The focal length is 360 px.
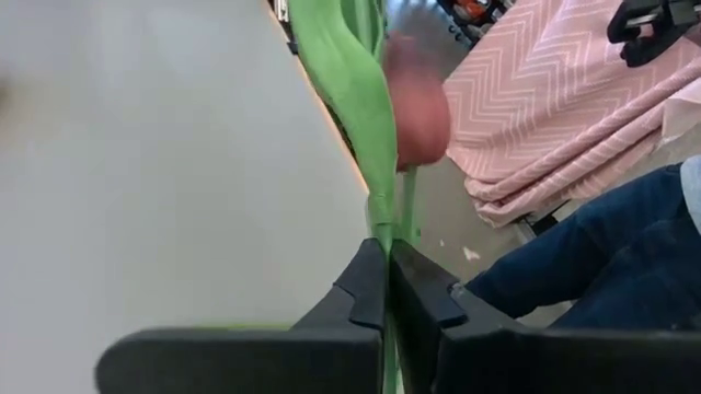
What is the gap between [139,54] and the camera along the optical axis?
1.485ft

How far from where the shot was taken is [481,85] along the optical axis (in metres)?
2.077

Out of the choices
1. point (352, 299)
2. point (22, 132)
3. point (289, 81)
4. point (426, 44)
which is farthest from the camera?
point (426, 44)

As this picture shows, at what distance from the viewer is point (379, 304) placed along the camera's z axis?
6.7cm

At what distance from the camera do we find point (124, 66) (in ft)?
1.411

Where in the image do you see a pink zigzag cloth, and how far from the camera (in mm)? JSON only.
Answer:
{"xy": [548, 99], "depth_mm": 1759}

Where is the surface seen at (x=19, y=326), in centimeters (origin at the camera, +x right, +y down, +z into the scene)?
(-24.0, 9.1, 25.3)

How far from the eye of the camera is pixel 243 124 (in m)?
0.462

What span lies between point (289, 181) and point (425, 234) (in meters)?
1.395

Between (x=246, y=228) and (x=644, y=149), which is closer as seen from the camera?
(x=246, y=228)

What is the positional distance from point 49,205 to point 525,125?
200.4 cm

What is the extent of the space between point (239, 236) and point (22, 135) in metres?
0.220

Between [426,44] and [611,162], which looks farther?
[426,44]

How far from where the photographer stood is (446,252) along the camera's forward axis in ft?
5.733

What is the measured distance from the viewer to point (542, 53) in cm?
176.2

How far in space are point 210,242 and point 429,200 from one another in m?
1.651

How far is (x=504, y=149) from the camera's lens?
79.52 inches

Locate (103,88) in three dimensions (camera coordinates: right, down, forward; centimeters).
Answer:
(-28.4, -12.8, 39.9)
